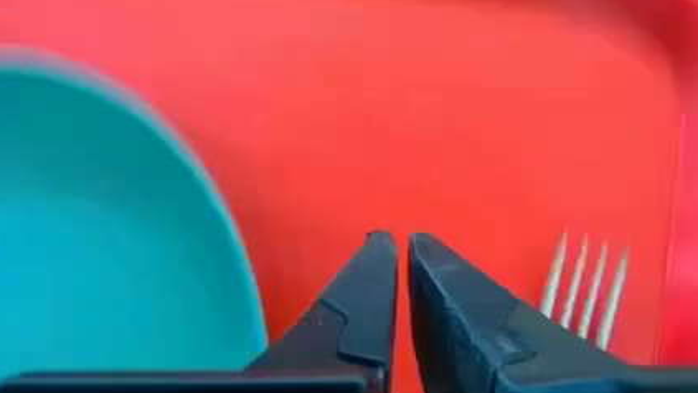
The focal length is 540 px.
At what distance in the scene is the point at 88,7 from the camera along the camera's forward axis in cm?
26.1

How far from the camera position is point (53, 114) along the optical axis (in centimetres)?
20.6

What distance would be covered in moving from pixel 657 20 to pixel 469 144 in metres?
0.086

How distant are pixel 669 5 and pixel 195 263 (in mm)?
198

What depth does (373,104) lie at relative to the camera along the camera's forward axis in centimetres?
22.1

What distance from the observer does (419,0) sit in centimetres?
22.8

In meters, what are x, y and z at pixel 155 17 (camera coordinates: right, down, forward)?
(-0.091, -0.085, 0.253)

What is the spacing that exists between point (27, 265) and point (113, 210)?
4.2 centimetres

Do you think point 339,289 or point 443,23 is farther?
point 443,23

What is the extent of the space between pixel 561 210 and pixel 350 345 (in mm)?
154

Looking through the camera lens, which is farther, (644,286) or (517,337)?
(644,286)

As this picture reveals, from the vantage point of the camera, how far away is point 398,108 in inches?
8.59

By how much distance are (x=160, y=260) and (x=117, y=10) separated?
0.436 ft

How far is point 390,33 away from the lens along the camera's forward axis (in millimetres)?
228

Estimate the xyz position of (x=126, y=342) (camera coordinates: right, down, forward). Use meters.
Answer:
(-0.081, 0.053, 0.200)

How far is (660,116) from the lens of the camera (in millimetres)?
198

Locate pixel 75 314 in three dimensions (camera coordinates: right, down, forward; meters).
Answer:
(-0.103, 0.044, 0.207)

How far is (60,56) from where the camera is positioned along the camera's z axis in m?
0.255

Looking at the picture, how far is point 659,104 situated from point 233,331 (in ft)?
0.577

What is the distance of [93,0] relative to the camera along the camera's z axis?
0.262 m

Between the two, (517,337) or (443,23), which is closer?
(517,337)
